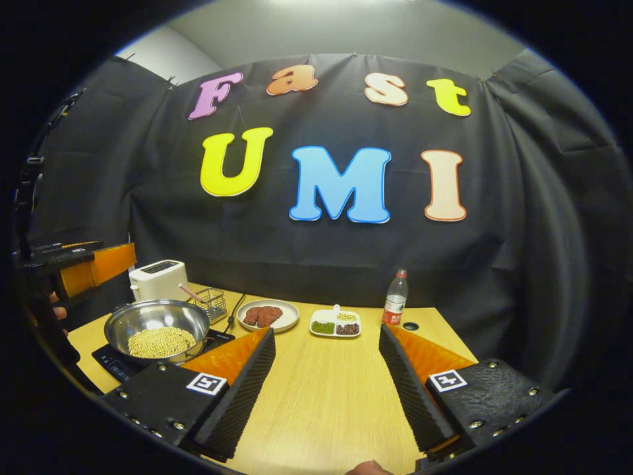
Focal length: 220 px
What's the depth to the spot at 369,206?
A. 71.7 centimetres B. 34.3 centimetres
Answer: A
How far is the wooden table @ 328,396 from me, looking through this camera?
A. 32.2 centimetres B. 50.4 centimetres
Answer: A
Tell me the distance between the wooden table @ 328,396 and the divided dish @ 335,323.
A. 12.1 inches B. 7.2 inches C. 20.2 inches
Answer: A
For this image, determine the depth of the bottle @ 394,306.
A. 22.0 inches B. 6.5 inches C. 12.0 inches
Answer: A
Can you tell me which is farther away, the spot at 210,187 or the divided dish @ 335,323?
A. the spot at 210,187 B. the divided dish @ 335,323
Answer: A
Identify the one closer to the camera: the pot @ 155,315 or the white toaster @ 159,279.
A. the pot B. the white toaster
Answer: A
